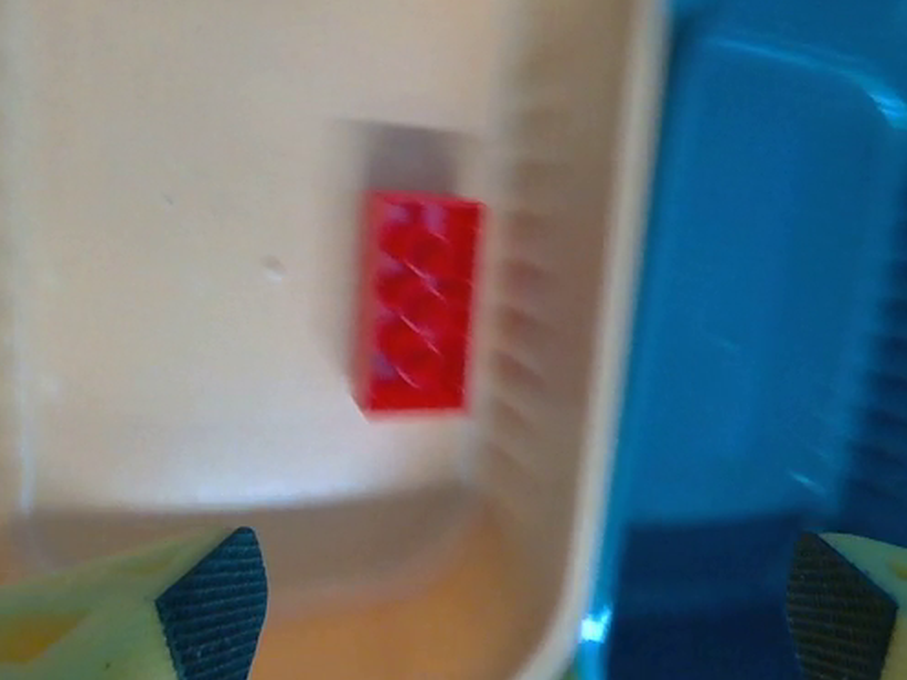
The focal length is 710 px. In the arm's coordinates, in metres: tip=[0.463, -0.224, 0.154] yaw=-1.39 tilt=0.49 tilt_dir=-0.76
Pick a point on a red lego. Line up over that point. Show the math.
Red lego: pixel (419, 306)
Spot straight below the gripper: (359, 348)
Offset right in the picture ≈ 0.016 m
Offset up in the picture ≈ 0.012 m
Picture right, in the arm's axes = (cos(yaw), sin(yaw)) = (cos(-1.39), sin(-1.39)) = (0.180, -0.984)
Picture up, in the arm's axes = (-sin(yaw), cos(yaw)) = (0.984, 0.180)
Move = offset right × picture right + offset up × picture up = 0.016 × (0.180, -0.984) + 0.012 × (0.984, 0.180) = (0.015, -0.014) m
Goal = tip + move = (0.463, -0.224) + (0.015, -0.014) = (0.478, -0.238) m
Length of the move = √(0.015² + (-0.014)²) = 0.021 m
Already lined up (within 0.02 m)? 0.021 ≥ 0.02, so no
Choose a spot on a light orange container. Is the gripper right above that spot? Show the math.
Light orange container: pixel (207, 143)
Spot straight below the gripper: (359, 348)
Offset right in the picture ≈ -0.036 m
Offset up in the picture ≈ 0.058 m
Picture right, in the arm's axes = (cos(yaw), sin(yaw)) = (cos(-1.39), sin(-1.39)) = (0.180, -0.984)
Picture up, in the arm's axes = (-sin(yaw), cos(yaw)) = (0.984, 0.180)
Move = offset right × picture right + offset up × picture up = -0.036 × (0.180, -0.984) + 0.058 × (0.984, 0.180) = (0.051, 0.046) m
Goal = tip + move = (0.463, -0.224) + (0.051, 0.046) = (0.514, -0.178) m
Length of the move = √(0.051² + 0.046²) = 0.069 m
Lined up (within 0.02 m)? 0.069 ≥ 0.02, so no
